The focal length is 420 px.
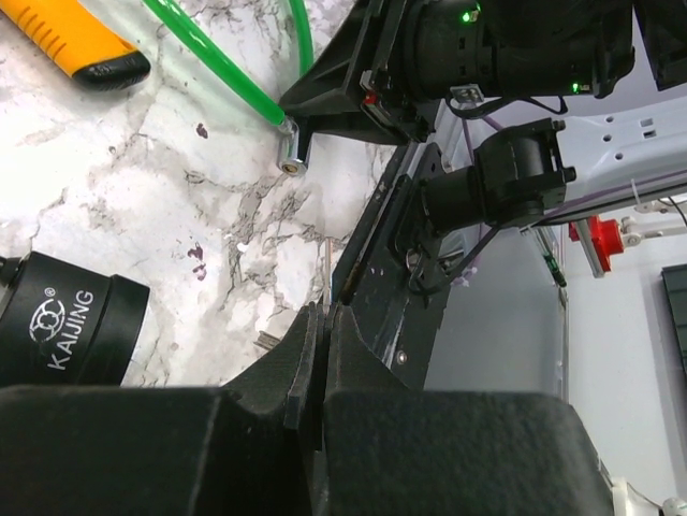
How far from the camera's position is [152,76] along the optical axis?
9.54 inches

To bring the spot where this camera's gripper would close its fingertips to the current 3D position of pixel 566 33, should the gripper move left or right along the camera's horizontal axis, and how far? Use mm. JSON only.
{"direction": "right", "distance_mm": 106}

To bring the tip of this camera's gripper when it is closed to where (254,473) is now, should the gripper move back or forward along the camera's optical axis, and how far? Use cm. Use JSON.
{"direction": "back", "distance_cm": 10.3}

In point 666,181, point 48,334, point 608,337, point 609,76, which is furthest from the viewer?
point 608,337

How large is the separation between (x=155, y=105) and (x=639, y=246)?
3.159m

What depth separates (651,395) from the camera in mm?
2077

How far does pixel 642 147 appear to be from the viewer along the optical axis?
339 millimetres

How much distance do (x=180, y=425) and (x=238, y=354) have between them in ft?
0.752

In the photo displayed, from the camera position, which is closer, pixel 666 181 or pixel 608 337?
pixel 666 181

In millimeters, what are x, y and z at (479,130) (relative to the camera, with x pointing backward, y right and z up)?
(-683, 215, 216)

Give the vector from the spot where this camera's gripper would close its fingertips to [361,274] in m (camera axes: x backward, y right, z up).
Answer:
(-0.219, 0.019, 0.009)

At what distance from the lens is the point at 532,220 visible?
398 millimetres

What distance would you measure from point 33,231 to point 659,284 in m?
3.009

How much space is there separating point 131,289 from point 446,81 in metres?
0.204

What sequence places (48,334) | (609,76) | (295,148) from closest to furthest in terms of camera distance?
(48,334) < (609,76) < (295,148)

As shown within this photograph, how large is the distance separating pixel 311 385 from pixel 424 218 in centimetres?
39.1

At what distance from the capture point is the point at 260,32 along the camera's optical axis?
1.062ft

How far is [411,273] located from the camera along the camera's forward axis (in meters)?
0.417

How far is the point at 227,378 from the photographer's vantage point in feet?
0.793

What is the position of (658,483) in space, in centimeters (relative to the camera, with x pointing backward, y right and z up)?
(-183.7, 137.3, -96.8)

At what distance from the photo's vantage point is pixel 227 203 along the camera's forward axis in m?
0.267

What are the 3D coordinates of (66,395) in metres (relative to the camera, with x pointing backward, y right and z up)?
(-0.034, -0.023, -0.011)

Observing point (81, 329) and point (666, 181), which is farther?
point (666, 181)

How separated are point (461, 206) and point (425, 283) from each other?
0.283 ft

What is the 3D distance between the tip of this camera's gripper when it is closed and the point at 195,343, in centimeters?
11.5

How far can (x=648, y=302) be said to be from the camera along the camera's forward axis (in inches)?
94.71
